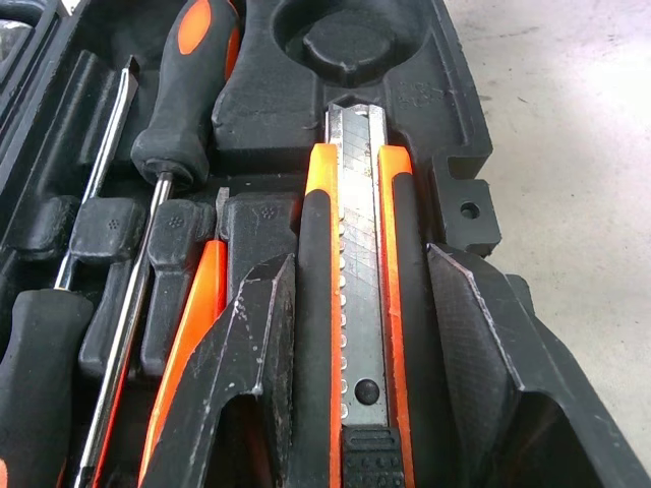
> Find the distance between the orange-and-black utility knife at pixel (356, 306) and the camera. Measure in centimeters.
~9.2 cm
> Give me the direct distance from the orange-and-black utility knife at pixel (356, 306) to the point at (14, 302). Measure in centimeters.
~8.5 cm
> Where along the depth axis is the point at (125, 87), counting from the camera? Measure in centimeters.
~13.7 cm
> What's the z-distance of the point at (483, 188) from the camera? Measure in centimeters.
~10.8 cm
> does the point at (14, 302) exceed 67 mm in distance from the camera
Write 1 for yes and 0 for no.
1
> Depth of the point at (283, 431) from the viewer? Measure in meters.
~0.067 m
